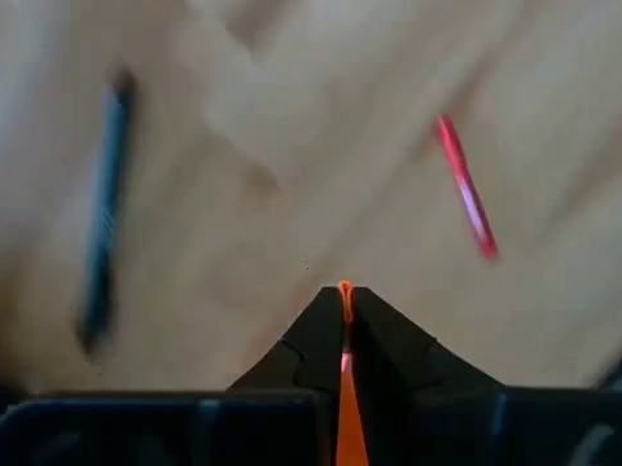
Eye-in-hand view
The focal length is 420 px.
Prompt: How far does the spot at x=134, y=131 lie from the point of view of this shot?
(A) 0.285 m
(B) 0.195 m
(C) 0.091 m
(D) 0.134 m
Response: (B)

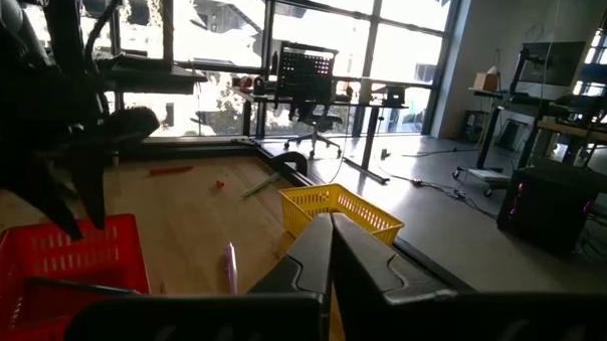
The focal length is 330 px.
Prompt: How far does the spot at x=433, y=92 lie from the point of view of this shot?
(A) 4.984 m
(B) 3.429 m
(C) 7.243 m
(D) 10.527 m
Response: (A)

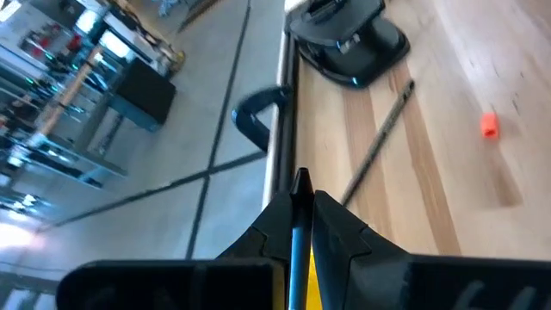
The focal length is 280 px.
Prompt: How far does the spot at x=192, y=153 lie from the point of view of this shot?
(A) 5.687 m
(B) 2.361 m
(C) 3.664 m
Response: (B)

